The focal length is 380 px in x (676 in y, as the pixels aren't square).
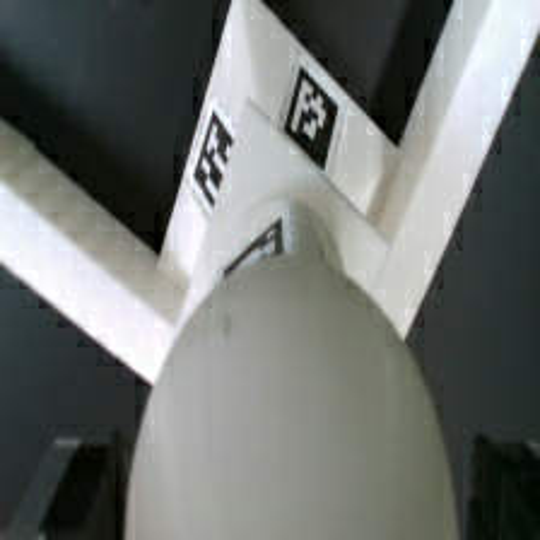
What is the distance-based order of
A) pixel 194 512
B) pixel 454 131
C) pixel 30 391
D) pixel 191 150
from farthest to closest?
pixel 30 391, pixel 191 150, pixel 454 131, pixel 194 512

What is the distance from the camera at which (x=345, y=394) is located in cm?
6.3

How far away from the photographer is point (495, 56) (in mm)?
150

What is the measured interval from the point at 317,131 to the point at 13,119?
0.144 metres

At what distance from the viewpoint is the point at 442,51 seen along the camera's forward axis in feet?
0.566

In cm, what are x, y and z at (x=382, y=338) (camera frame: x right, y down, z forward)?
(2.0, 0.8, 7.0)

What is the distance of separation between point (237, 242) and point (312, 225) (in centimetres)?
2.4

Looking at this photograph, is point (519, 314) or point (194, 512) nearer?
point (194, 512)

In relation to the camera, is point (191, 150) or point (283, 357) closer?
point (283, 357)

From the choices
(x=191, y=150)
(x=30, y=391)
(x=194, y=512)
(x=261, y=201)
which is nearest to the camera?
(x=194, y=512)

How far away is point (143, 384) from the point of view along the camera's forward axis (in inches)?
8.27

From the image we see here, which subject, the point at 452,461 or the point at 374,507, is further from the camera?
the point at 452,461

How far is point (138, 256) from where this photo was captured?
184 mm

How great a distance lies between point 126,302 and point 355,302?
125mm

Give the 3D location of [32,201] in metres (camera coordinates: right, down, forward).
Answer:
(-0.102, -0.015, 0.161)

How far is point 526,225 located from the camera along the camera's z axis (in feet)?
0.651

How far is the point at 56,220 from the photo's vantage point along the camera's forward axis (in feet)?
0.535

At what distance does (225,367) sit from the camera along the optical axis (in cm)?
6.1

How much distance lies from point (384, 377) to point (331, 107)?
0.379 ft

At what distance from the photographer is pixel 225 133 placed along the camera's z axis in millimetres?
168

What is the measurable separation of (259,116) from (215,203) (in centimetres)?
2.2

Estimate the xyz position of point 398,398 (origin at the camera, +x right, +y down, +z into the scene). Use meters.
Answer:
(0.022, 0.013, 0.067)

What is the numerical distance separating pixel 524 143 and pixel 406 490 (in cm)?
17.2
